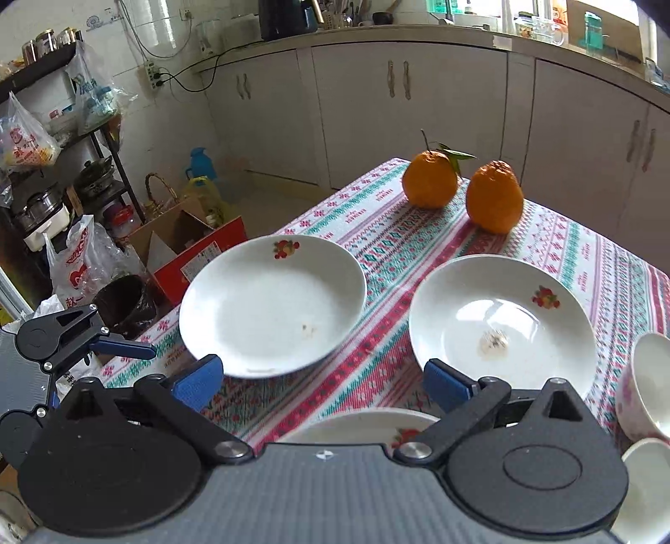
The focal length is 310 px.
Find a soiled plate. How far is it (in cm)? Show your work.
Location: (275, 303)
Edge pixels: (184, 341), (361, 269)
Span in the image = √((361 - 184)² + (341 - 269)²) = 191 px
Physical span ≈ 17.4 cm
Distance from the camera = focal length · physical span / span in the image = 310 · 17.4 / 191 = 28.2 cm
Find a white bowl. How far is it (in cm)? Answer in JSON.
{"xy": [392, 427], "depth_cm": 19.3}
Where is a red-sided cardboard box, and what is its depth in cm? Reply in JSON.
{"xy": [180, 227], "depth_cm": 103.4}
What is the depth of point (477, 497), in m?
0.039
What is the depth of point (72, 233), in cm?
86.3
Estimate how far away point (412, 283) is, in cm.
32.0
